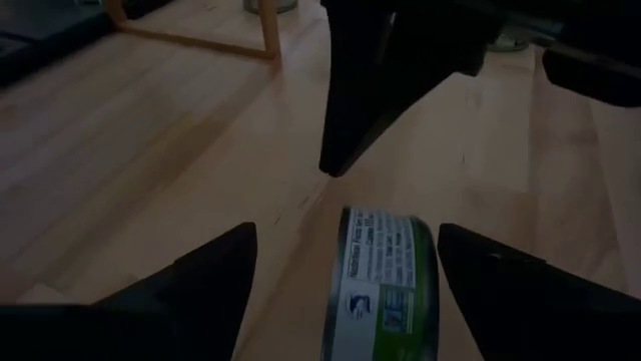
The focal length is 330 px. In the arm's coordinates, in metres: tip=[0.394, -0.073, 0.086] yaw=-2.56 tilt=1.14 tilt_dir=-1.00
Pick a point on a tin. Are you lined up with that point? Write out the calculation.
Tin: at (386, 284)
Spot straight below the gripper: (352, 241)
Gap right in the picture ≈ 0.010 m
Gap up in the picture ≈ -0.016 m
Picture right, in the arm's axes = (cos(yaw), sin(yaw)) = (cos(-2.56), sin(-2.56)) = (-0.836, -0.549)
Picture up, in the arm's axes = (-sin(yaw), cos(yaw)) = (0.549, -0.836)
Move = gap right × picture right + gap up × picture up = 0.010 × (-0.836, -0.549) + (-0.016) × (0.549, -0.836) = (-0.017, 0.008) m
Target = tip + move = (0.394, -0.073) + (-0.017, 0.008) = (0.377, -0.065) m
Distance to move = √((-0.017)² + 0.008²) = 0.019 m
Lined up (within 0.02 m)? 0.019 < 0.02, so yes
